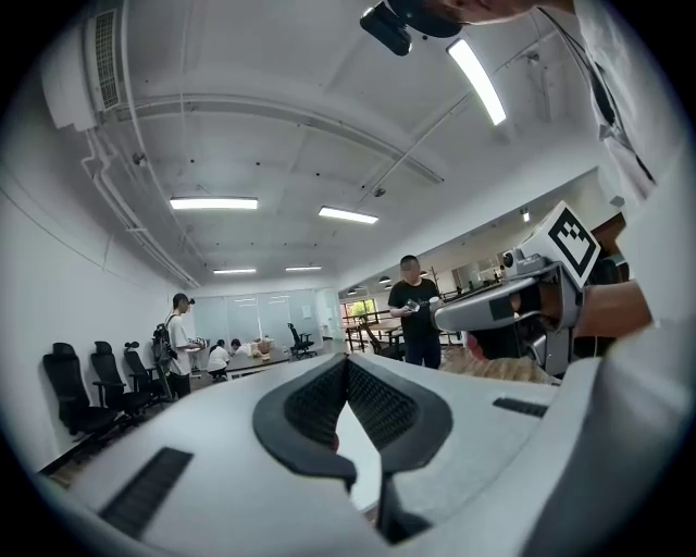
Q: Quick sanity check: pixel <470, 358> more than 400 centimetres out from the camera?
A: No
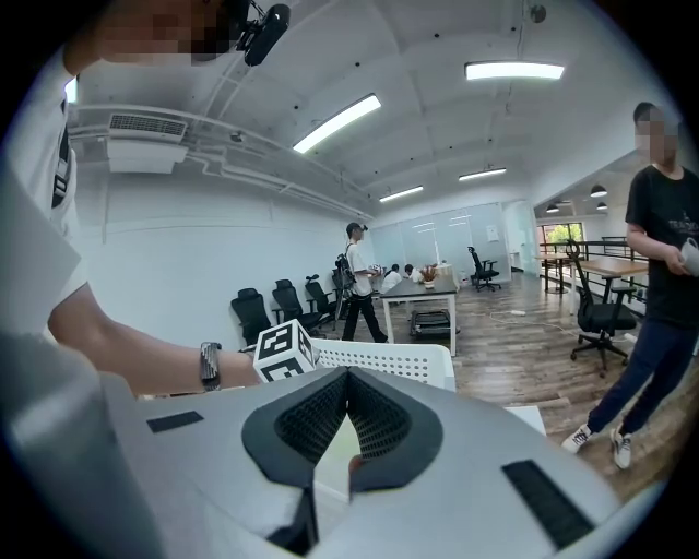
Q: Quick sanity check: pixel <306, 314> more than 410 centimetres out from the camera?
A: No
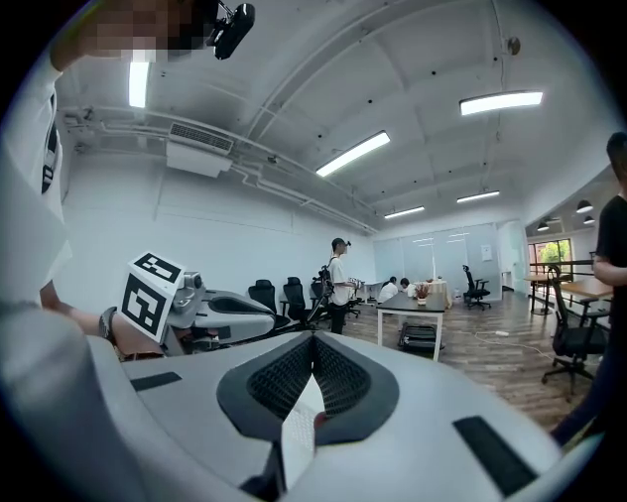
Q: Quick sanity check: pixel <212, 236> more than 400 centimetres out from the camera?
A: No
